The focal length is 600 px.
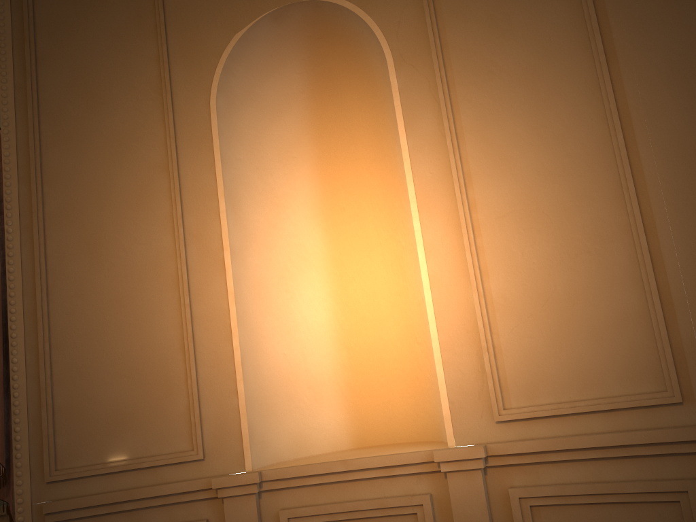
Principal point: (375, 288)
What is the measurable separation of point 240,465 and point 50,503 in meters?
0.83

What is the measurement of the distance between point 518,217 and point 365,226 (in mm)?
986

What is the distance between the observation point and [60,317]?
9.31ft

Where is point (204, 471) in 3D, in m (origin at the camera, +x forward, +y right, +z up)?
(2.75, -0.78, -0.83)

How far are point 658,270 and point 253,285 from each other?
1.86 m

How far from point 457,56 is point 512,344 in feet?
4.29

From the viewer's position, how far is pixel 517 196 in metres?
2.53

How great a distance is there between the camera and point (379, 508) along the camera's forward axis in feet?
8.48

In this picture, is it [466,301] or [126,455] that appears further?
[126,455]

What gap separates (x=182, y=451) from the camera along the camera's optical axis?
277 centimetres

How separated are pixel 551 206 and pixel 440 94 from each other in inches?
28.7

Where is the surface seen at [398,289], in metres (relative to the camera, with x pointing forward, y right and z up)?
(3.10, 0.12, -0.01)

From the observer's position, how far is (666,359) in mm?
2169

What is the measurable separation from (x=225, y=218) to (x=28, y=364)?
1122 millimetres

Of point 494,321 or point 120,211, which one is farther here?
point 120,211

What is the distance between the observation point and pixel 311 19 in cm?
316

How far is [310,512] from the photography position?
265 centimetres

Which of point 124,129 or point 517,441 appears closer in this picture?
point 517,441

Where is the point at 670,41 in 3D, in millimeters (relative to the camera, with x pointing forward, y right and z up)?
(2227, 1089, 915)

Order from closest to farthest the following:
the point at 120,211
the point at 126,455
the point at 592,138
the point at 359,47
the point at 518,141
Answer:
the point at 592,138
the point at 518,141
the point at 126,455
the point at 120,211
the point at 359,47

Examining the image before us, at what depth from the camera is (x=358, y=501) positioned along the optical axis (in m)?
2.61

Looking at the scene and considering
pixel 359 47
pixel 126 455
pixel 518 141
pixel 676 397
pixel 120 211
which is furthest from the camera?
pixel 359 47

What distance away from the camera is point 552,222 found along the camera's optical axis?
2.45 metres
